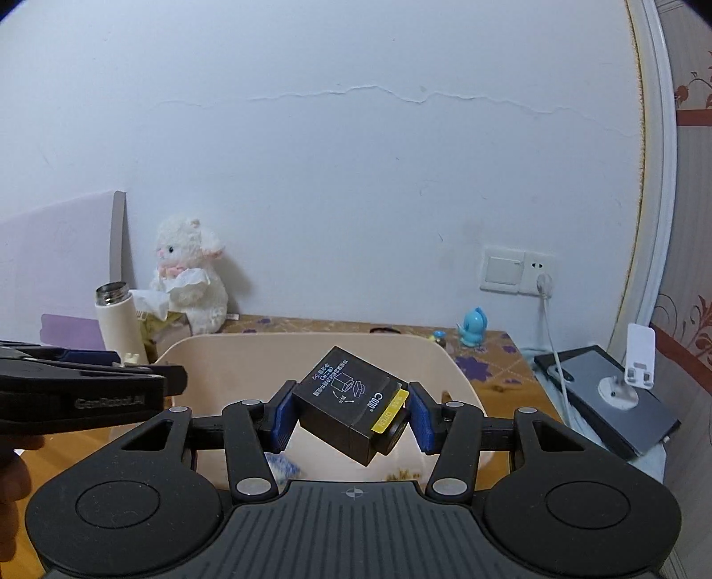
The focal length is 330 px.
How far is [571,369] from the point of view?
567 millimetres

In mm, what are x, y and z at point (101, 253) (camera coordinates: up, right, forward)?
(131, -569, 574)

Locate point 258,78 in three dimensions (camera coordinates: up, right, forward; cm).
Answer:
(44.3, -18.5, 49.6)

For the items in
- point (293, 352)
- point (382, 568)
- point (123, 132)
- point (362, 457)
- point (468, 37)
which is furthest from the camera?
point (123, 132)

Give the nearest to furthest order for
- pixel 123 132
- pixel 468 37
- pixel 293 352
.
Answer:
pixel 293 352
pixel 468 37
pixel 123 132

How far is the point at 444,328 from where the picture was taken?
66.7 centimetres

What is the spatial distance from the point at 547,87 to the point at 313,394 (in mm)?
701

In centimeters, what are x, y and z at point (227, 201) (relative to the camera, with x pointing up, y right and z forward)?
(21.9, -25.5, 59.6)

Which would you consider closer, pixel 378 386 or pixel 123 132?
pixel 378 386

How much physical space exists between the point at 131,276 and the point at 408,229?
649 millimetres

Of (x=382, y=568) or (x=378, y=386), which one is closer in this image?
(x=382, y=568)

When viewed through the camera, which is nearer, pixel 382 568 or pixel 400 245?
pixel 382 568

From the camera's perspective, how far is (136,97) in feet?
1.637

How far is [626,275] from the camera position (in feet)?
1.941

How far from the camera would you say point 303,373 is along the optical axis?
37.6cm

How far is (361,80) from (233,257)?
428 mm

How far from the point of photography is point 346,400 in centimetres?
11.9

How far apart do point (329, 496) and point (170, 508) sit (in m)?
0.030

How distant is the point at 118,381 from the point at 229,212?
56.5cm

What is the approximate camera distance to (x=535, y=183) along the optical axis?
0.543m

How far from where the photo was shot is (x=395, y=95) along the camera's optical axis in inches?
19.76

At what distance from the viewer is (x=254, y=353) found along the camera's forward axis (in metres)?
0.362

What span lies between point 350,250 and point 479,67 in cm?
44.5
